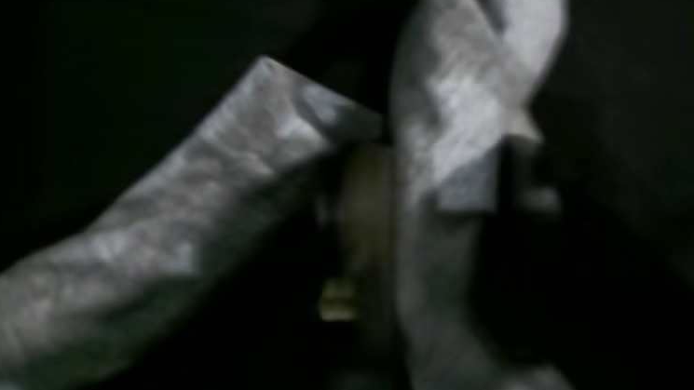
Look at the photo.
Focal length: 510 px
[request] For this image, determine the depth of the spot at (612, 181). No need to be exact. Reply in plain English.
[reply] 5 inches or so.
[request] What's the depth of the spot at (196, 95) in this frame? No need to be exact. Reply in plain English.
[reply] The camera is 4 inches from the spot at (196, 95).
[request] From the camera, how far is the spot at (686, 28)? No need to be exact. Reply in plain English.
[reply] Estimated at 5 inches.
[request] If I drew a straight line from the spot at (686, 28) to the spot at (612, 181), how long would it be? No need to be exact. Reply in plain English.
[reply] I get 2 inches.
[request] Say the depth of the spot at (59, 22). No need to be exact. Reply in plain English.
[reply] About 4 inches.
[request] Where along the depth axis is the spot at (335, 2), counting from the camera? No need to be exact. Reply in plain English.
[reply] Close to 4 inches.
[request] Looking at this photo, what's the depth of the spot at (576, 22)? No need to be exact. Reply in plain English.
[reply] About 5 inches from the camera.
